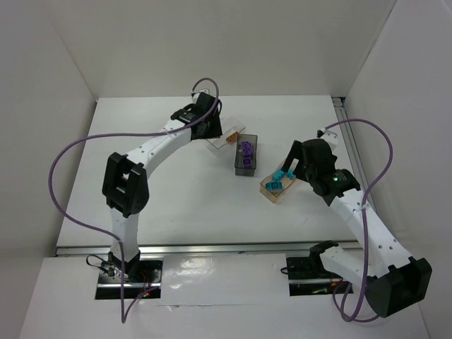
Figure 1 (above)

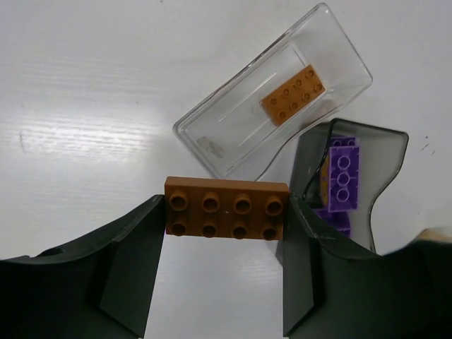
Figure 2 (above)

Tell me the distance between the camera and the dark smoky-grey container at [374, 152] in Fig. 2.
26.2 cm
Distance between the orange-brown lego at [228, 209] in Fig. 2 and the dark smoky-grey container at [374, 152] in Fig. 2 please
19.1 cm
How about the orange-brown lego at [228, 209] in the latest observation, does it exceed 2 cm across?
yes
